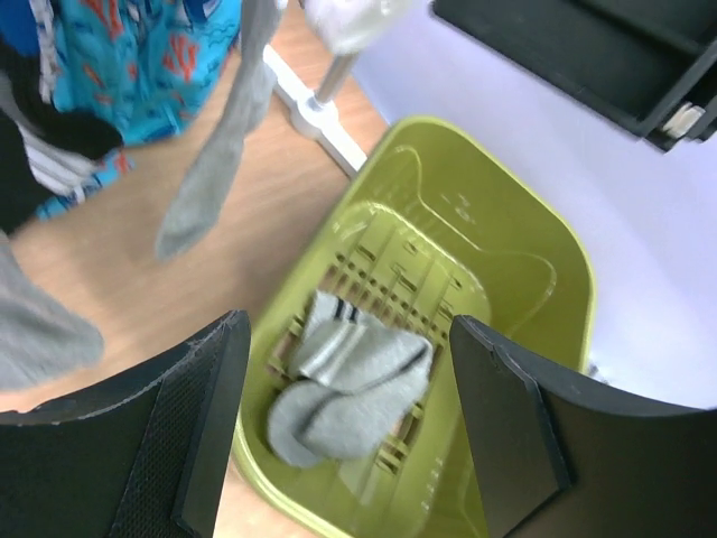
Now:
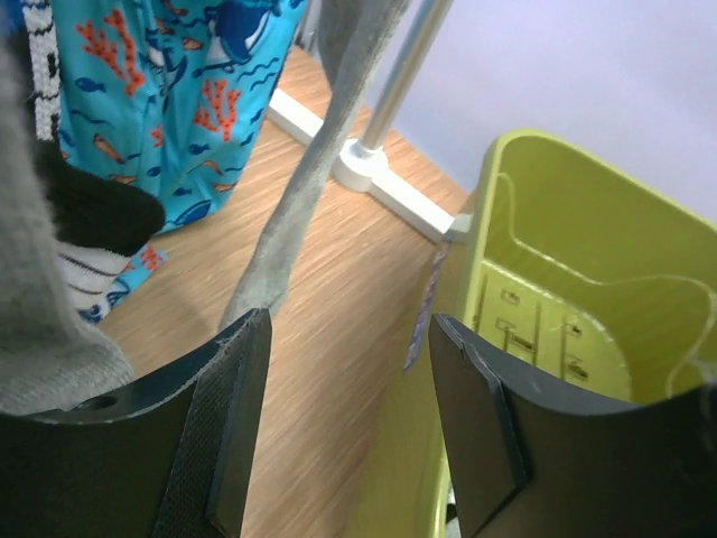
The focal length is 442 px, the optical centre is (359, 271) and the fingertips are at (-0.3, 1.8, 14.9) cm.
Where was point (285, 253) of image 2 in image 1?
[214, 190]
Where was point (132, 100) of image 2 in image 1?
[114, 43]
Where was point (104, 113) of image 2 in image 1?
[91, 50]
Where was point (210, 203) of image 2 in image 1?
[174, 128]
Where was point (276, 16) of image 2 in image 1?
out of view
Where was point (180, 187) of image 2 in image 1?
[152, 111]
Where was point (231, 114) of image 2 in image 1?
[191, 64]
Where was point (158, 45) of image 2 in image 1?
[136, 4]
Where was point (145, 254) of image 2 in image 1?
[117, 161]
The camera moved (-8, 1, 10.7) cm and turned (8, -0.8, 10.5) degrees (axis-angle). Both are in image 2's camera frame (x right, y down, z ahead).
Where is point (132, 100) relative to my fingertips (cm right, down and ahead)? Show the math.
Match in image 1: (114, 43)
Lens distortion: small
With the camera's turn undone = (114, 43) rotated by (-8, 0.8, -10.5) degrees = (105, 161)
Parallax in y = 161 - 100 = 61 px
Pixels from centre = 161 - 271 = -110 px
Depth = (focal length * move down - pixels from centre * move ahead) / parallax = (442 * 1 - (-110) * 10.7) / 61 = (442 - (-1177)) / 61 = 1619 / 61 = 26.5 cm
Right of the camera ≈ -13.8 cm
Down from the camera ≈ -10.4 cm
From the fingertips = (right, down, depth) - fingertips = (-13.8, -10.4, 26.5) - (-0.3, 1.8, 14.9) = (-13.5, -12.2, 11.6) cm
Is that point where the fingertips would close? no
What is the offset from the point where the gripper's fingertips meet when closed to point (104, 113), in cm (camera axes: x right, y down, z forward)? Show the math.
Match in image 1: (91, 50)
Lens distortion: small
With the camera's turn undone = (91, 50) rotated by (-8, 0.8, -10.5) degrees = (84, 171)
Parallax in y = 171 - 113 = 58 px
Pixels from centre = 171 - 271 = -100 px
Depth = (focal length * move down - pixels from centre * move ahead) / parallax = (442 * 1 - (-100) * 10.7) / 58 = (442 - (-1070)) / 58 = 1512 / 58 = 26.1 cm
Right of the camera ≈ -15.3 cm
Down from the camera ≈ -9.4 cm
From the fingertips = (right, down, depth) - fingertips = (-15.3, -9.4, 26.1) - (-0.3, 1.8, 14.9) = (-15.0, -11.2, 11.2) cm
Is that point where the fingertips would close? no
